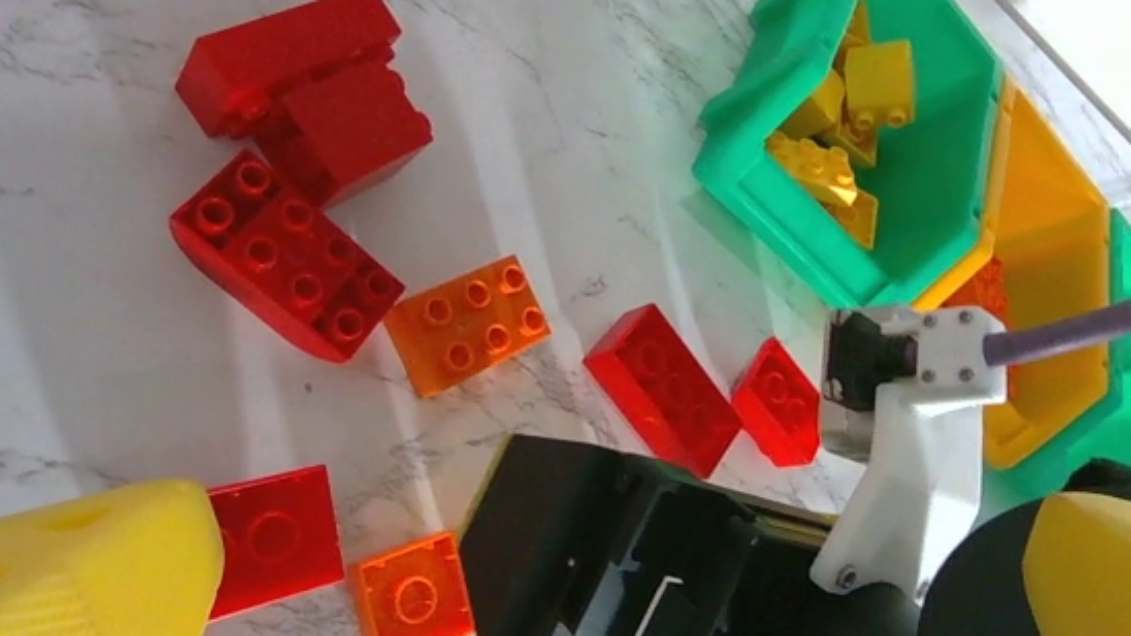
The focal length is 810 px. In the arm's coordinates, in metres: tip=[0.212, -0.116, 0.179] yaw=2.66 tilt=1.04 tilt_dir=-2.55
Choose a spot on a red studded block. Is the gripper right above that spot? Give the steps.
Red studded block: pixel (246, 228)
Spot straight below the gripper: (244, 532)
Offset right in the picture ≈ -0.011 m
Offset up in the picture ≈ 0.082 m
Picture right, in the arm's axes = (cos(yaw), sin(yaw)) = (cos(2.66), sin(2.66)) = (-0.886, 0.463)
Picture up, in the arm's axes = (-sin(yaw), cos(yaw)) = (-0.463, -0.886)
Move = offset right × picture right + offset up × picture up = -0.011 × (-0.886, 0.463) + 0.082 × (-0.463, -0.886) = (-0.028, -0.078) m
Goal = tip + move = (0.212, -0.116) + (-0.028, -0.078) = (0.184, -0.194) m
Distance to move = √((-0.028)² + (-0.078)²) = 0.083 m
Lined up (within 0.02 m)? 0.083 ≥ 0.02, so no
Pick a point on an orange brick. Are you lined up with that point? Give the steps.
Orange brick: pixel (479, 319)
Spot straight below the gripper: (244, 532)
Offset right in the picture ≈ 0.065 m
Offset up in the picture ≈ 0.069 m
Picture right, in the arm's axes = (cos(yaw), sin(yaw)) = (cos(2.66), sin(2.66)) = (-0.886, 0.463)
Picture up, in the arm's axes = (-sin(yaw), cos(yaw)) = (-0.463, -0.886)
Move = offset right × picture right + offset up × picture up = 0.065 × (-0.886, 0.463) + 0.069 × (-0.463, -0.886) = (-0.090, -0.031) m
Goal = tip + move = (0.212, -0.116) + (-0.090, -0.031) = (0.122, -0.147) m
Distance to move = √((-0.090)² + (-0.031)²) = 0.095 m
Lined up (within 0.02 m)? 0.095 ≥ 0.02, so no
